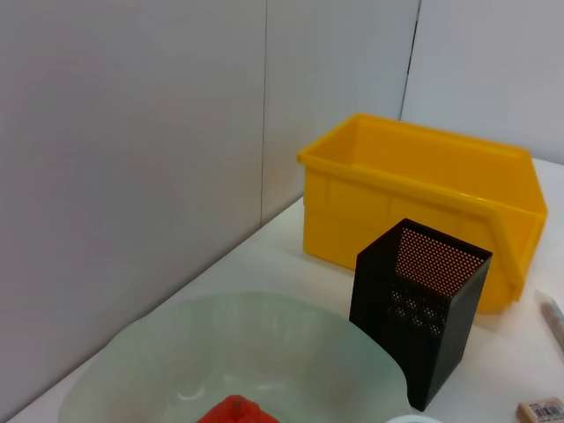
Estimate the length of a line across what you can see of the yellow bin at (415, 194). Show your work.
True span ≈ 23.1 cm
Opposite edges: (303, 165), (537, 243)
Span in the image = √((537 − 303)² + (243 − 165)²) = 247 px
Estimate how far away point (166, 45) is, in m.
0.405
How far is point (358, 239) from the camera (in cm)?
51.8
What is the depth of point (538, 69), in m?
0.764
